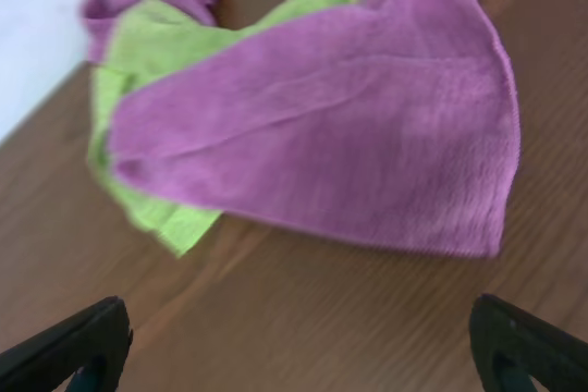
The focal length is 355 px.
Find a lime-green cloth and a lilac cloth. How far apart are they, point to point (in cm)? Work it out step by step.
Lime-green cloth: pixel (115, 85), depth ≈ 34.4 cm
Lilac cloth: pixel (341, 130), depth ≈ 25.7 cm
Gap in the image plane ≈ 21.7 cm
Depth gap = 34.4 − 25.7 = 8.7 cm
Straight-line distance = √(gap in the image plane² + depth gap²) = √(21.7² + 8.7²) = 23.4 cm
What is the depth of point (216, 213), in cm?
27.4
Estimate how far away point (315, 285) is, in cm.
22.8
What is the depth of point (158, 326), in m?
0.260
